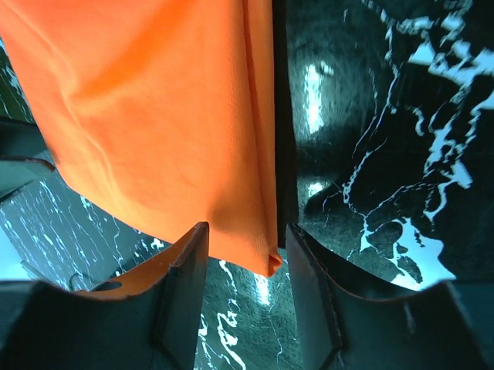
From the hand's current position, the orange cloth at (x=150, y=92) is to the left.
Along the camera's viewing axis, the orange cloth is 160 millimeters out.
